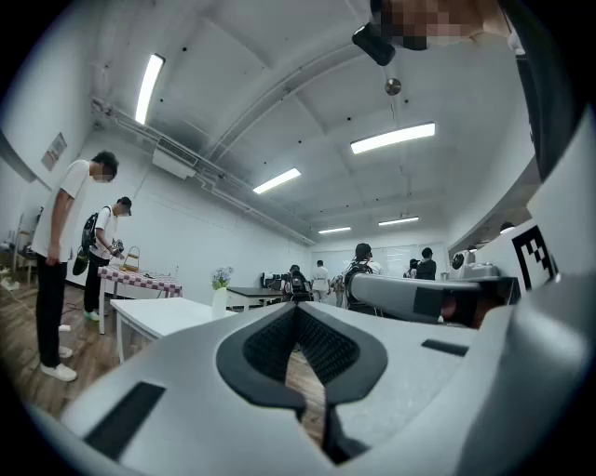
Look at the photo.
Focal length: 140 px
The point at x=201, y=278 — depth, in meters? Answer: 2.862 m.
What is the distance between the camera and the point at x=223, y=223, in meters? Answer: Around 3.433 m.
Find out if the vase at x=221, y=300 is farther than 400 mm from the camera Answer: Yep
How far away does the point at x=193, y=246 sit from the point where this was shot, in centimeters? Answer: That's 278.6 cm.
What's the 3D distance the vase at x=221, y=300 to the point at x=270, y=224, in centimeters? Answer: Best guess: 401.9 cm.
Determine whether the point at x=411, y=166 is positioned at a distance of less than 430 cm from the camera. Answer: Yep
